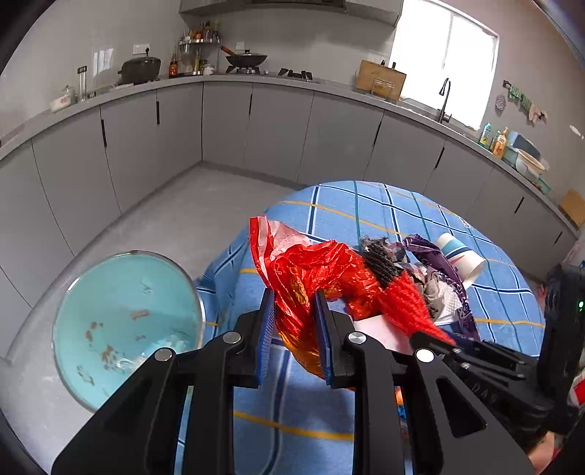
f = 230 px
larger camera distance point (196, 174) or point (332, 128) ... point (196, 174)
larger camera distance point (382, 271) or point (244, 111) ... point (244, 111)
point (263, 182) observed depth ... 1.67 meters
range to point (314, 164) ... 1.45 meters
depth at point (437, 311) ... 0.23 meters
